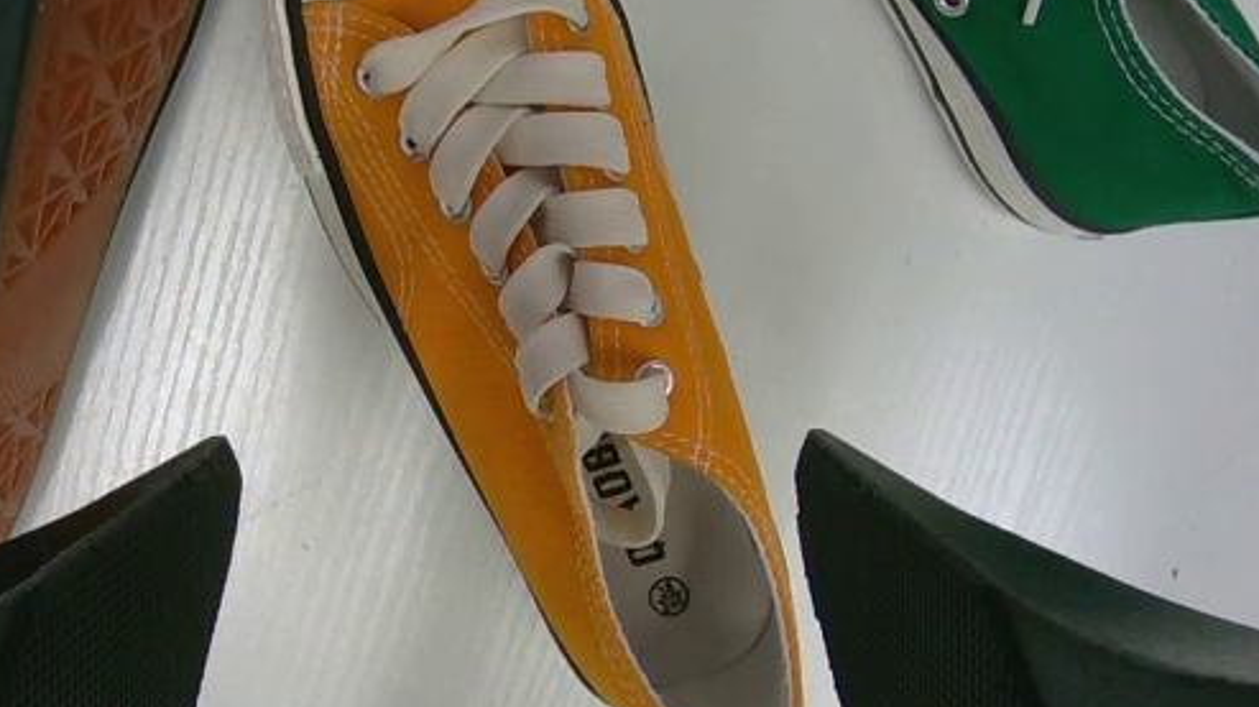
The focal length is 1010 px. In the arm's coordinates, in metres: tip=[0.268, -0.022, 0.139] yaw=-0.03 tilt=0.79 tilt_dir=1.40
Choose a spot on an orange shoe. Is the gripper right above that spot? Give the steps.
Orange shoe: pixel (468, 121)
Where the gripper would land: (460, 371)
Gap right in the picture: about 0.001 m
Gap up in the picture: about 0.057 m
Picture right, in the arm's axes = (cos(yaw), sin(yaw)) = (cos(-0.03), sin(-0.03)) = (1.000, -0.030)
Picture up, in the arm's axes = (-sin(yaw), cos(yaw)) = (0.030, 1.000)
Move = gap right * picture right + gap up * picture up = 0.001 * (1.000, -0.030) + 0.057 * (0.030, 1.000) = (0.003, 0.057) m
Target = tip + move = (0.268, -0.022) + (0.003, 0.057) = (0.271, 0.035) m
Distance to move = sqrt(0.003^2 + 0.057^2) = 0.057 m
Lined up (within 0.02 m)? 0.057 >= 0.02, so no
